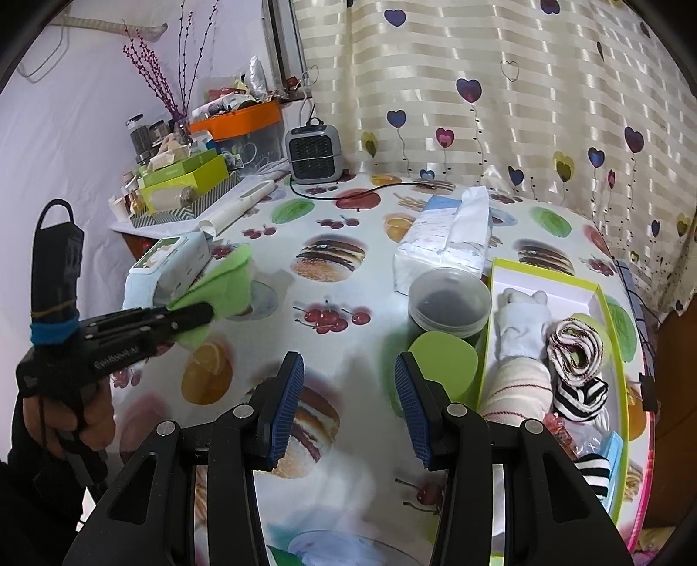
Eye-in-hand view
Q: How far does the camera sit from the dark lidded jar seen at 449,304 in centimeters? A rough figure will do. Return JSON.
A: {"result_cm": 20}
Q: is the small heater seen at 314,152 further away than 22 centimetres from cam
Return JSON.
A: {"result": true}
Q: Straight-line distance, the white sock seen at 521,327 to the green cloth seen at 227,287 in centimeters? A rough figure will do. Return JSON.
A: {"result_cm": 25}
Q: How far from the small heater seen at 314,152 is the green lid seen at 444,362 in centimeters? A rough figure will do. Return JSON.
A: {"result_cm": 51}
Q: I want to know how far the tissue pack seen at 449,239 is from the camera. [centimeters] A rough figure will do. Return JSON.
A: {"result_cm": 23}
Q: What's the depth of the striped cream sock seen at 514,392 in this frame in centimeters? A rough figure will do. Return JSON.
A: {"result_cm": 14}
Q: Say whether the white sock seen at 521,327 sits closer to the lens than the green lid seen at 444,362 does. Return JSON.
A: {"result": false}
